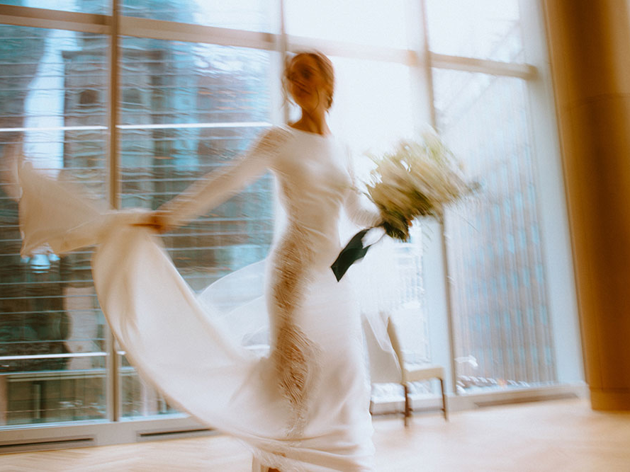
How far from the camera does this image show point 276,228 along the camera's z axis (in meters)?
2.26

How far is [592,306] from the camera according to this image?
170 inches

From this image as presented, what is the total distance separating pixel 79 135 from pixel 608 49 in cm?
437

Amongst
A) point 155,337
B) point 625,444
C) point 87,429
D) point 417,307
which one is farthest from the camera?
point 417,307

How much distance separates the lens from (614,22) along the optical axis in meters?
4.46

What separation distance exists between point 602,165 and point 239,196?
2995 mm

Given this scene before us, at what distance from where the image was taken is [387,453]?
10.3 feet

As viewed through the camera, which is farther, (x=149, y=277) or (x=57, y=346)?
(x=57, y=346)

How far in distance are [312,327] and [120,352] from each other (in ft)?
8.64

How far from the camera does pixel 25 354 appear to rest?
12.4 ft

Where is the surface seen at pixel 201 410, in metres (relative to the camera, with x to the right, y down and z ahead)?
(-0.37, 0.58, 1.73)

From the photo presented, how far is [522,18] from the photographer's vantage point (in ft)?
18.9

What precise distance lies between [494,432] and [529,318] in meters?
1.97

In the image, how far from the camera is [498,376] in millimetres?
5099

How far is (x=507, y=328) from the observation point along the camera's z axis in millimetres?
5241

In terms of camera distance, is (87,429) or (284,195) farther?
(87,429)

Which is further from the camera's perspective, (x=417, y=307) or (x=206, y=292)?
(x=417, y=307)

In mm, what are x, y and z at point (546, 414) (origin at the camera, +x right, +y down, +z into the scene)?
(1898, 1468, 4358)

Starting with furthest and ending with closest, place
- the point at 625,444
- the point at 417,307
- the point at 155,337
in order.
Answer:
the point at 417,307, the point at 625,444, the point at 155,337

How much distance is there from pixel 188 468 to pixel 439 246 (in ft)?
9.74

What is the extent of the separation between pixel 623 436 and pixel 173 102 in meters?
4.04

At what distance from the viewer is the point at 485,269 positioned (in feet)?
17.2

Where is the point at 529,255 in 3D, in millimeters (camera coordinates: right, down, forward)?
(2197, 197, 5441)
